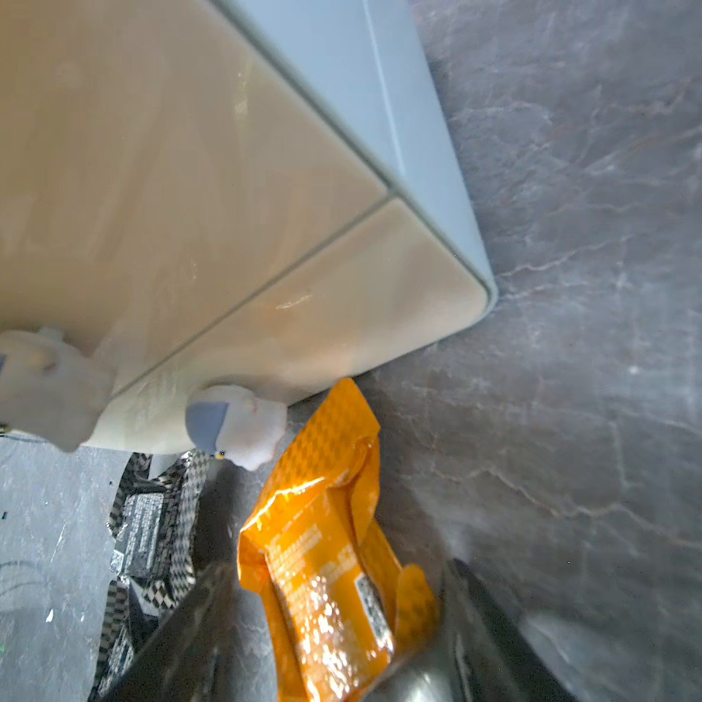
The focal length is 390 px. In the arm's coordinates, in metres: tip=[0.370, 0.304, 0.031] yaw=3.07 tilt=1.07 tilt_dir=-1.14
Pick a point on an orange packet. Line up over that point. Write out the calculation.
Orange packet: at (350, 608)
Going straight down, the gripper lands at: (350, 572)
Error right in the image ≈ 0.000 m
Error up in the image ≈ -0.008 m
Image right, in the arm's axes = (cos(yaw), sin(yaw)) = (cos(3.07), sin(3.07)) = (-0.997, 0.072)
Image up, in the arm's axes = (-sin(yaw), cos(yaw)) = (-0.072, -0.997)
Move = error right · image right + error up · image up = 0.000 · (-0.997, 0.072) + (-0.008) · (-0.072, -0.997) = (0.001, 0.008) m
New position = tip + move = (0.370, 0.304) + (0.001, 0.008) = (0.371, 0.312) m
Length of the move = √(0.001² + 0.008²) = 0.008 m
Lined up before the move (within 0.02 m)? 0.008 < 0.02, so yes
